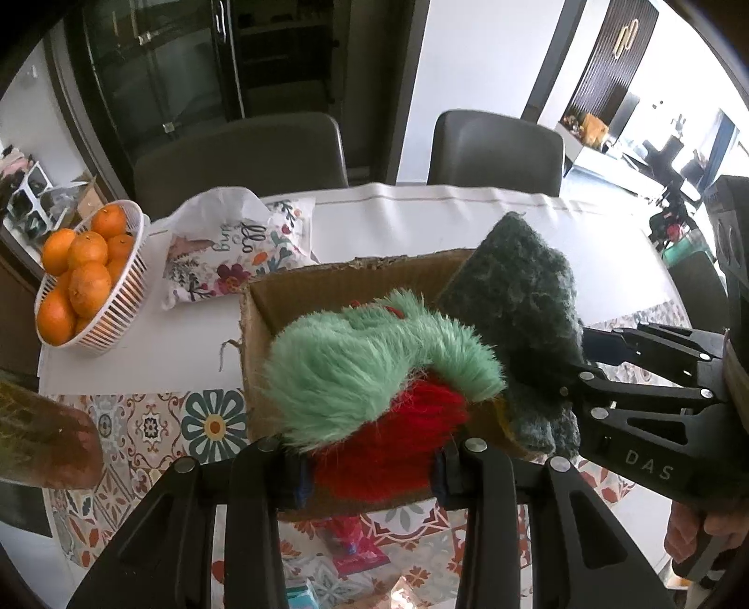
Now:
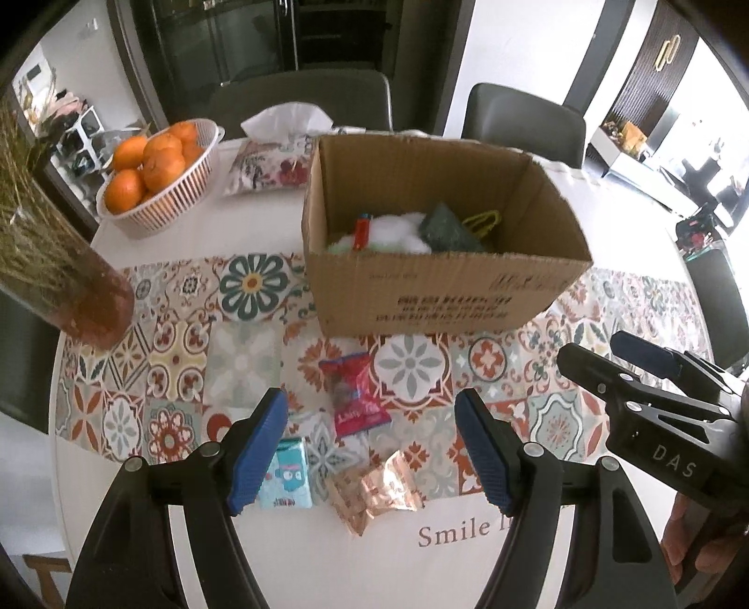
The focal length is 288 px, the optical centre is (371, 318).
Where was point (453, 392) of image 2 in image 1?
[447, 517]
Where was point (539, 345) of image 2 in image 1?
hidden
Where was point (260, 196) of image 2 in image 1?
[203, 305]
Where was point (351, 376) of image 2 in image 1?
[344, 535]
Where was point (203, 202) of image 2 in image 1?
[145, 312]
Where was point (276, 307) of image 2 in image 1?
hidden
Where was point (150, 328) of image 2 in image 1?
[125, 472]
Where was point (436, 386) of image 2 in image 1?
[430, 516]
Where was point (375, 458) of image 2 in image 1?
[379, 585]
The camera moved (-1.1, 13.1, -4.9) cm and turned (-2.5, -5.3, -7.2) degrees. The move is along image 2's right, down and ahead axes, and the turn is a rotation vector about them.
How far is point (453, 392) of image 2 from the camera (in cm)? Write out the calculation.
In image 1: (447, 517)
Lens distortion: too large to triangulate
Depth ≈ 29.8 cm
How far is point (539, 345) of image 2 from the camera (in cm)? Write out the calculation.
In image 1: hidden, so can't triangulate
Depth ≈ 32.3 cm
